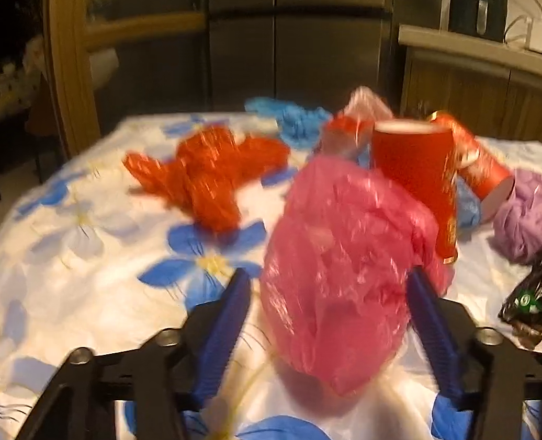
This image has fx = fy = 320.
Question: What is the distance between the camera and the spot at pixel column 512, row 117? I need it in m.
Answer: 0.676 metres

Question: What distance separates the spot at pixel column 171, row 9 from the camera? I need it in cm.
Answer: 104.6 centimetres

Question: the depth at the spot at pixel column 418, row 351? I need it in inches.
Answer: 5.9 inches

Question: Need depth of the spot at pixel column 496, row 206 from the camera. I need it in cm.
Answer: 21.0 centimetres

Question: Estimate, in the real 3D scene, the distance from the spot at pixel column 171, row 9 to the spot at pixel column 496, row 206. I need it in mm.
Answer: 1311 millimetres

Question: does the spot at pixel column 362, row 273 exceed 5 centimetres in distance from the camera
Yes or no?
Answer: yes

